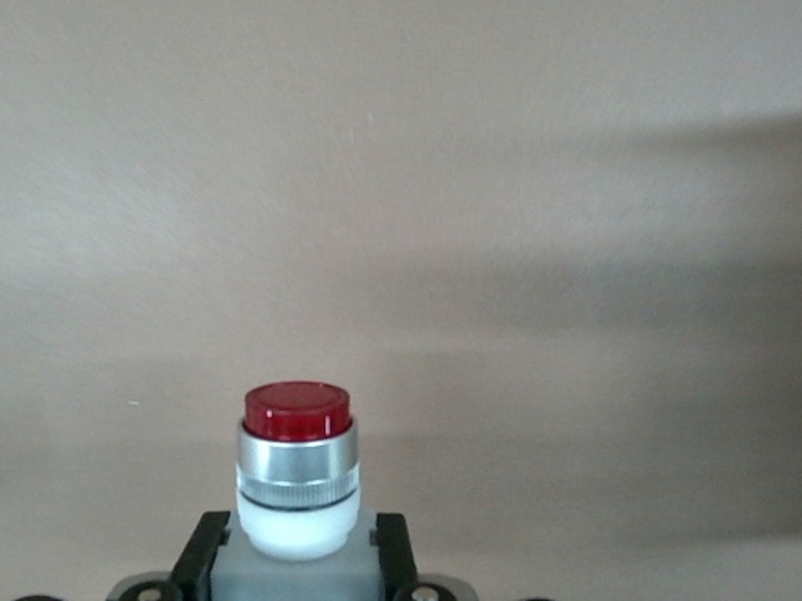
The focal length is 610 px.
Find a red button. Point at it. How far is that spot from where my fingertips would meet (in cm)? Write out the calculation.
Where the fingertips would meet: at (301, 569), depth ≈ 16.4 cm
Red button: at (283, 411), depth ≈ 13.1 cm
Ahead = object depth - fingertip depth = 13.1 - 16.4 = -3.3 cm
Right of the fingertips ≈ -0.2 cm
Down from the fingertips ≈ -4.7 cm
Total distance = sqrt(ahead^2 + right^2 + down^2) = sqrt((-3.3)^2 + (-0.2)^2 + (-4.7)^2) = 5.7 cm
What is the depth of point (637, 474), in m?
0.255
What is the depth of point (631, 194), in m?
0.238
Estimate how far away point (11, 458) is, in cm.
25.5
